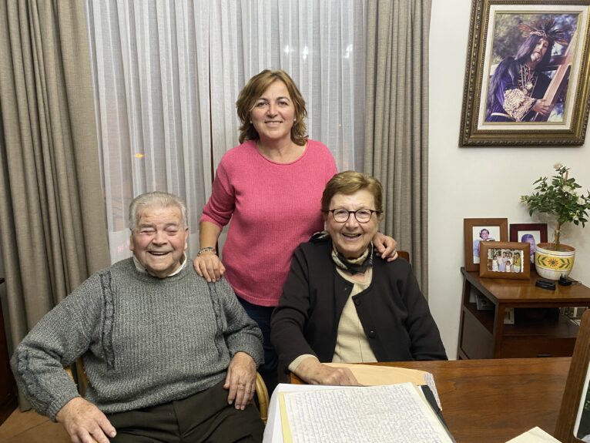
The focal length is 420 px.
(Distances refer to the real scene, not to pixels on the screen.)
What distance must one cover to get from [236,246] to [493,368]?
1.05m

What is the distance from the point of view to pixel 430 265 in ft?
8.50

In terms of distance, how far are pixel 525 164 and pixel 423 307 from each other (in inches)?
57.4

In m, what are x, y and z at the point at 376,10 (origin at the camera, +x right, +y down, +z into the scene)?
(0.41, -1.07, 2.15)

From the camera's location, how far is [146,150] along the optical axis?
229 cm

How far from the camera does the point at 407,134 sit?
228cm

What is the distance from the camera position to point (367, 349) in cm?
147

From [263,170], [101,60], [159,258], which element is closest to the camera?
[159,258]

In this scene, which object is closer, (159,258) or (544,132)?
(159,258)

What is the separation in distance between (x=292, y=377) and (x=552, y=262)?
1828 millimetres

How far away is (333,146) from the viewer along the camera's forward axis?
238 centimetres

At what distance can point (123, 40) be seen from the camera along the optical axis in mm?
2160

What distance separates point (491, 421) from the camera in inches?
38.0

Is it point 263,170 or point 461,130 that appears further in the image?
point 461,130

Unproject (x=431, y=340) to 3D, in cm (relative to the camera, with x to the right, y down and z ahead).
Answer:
(48, 42, 149)

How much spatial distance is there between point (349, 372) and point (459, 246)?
1.74 meters

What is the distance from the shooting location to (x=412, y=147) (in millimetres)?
2303

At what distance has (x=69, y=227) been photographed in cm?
220

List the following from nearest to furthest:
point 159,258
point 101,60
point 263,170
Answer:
point 159,258 < point 263,170 < point 101,60

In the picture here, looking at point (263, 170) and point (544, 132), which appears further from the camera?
point (544, 132)

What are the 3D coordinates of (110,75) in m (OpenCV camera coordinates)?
(-0.96, -0.76, 2.21)

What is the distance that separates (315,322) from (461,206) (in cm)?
147

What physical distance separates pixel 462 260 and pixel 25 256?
2.47 m
